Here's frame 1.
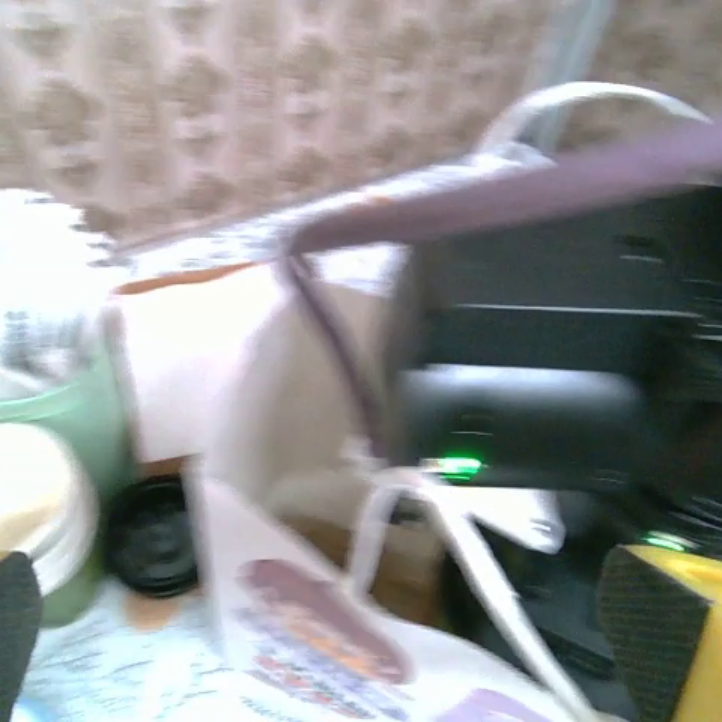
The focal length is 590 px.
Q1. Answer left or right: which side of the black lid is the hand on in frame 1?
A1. Right

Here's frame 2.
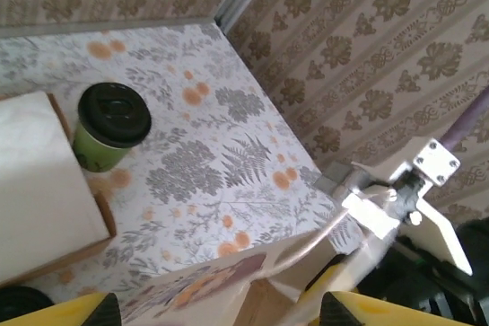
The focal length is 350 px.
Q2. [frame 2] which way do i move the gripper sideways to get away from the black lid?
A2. Right

